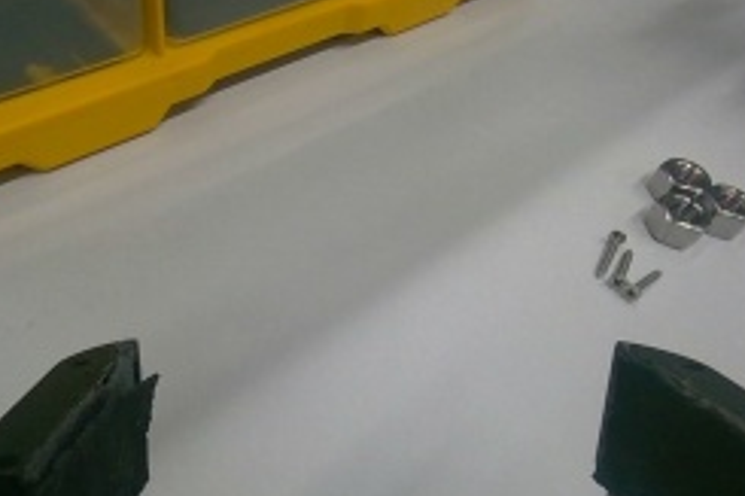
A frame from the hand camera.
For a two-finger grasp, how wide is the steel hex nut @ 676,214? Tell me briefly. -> It's about 2.3 cm across.
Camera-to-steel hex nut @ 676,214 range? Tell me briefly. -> The depth is 26.7 cm.
